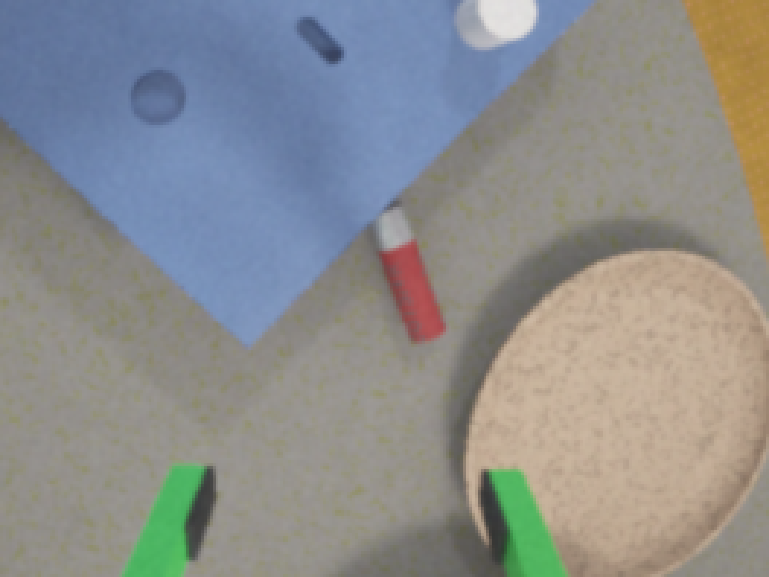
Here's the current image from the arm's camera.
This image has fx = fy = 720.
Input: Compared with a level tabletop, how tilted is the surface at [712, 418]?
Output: 0°
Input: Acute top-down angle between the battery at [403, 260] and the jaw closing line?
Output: 69°
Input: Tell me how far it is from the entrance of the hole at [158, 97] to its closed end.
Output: 0.6 cm
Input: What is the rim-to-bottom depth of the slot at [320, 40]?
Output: 0.9 cm
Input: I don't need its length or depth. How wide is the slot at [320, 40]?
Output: 0.7 cm
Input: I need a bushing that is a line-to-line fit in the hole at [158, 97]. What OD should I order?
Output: 1.6 cm
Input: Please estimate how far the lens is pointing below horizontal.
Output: 74°
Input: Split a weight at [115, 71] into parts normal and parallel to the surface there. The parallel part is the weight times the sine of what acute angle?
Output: 0°
